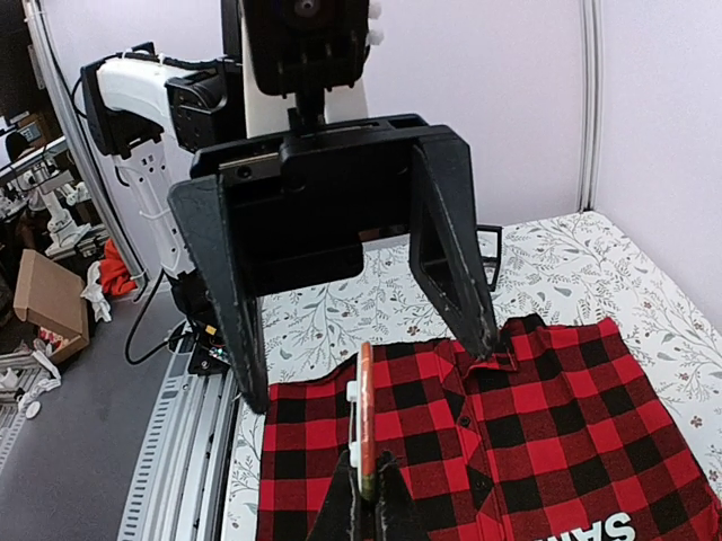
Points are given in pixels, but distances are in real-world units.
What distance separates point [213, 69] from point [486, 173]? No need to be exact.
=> Around 60 cm
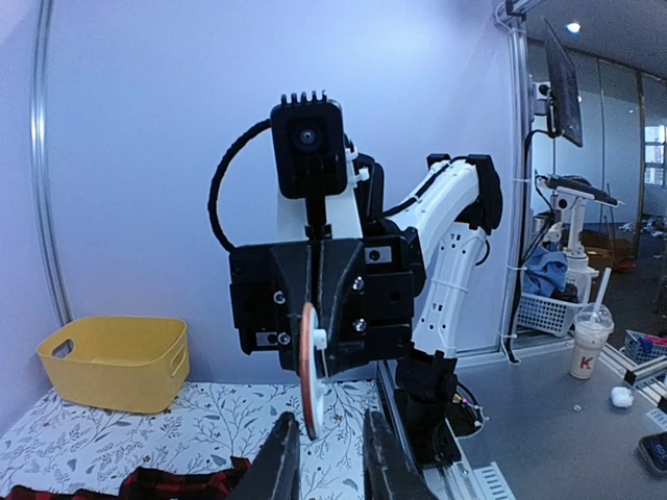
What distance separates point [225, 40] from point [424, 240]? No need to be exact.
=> Around 53 cm
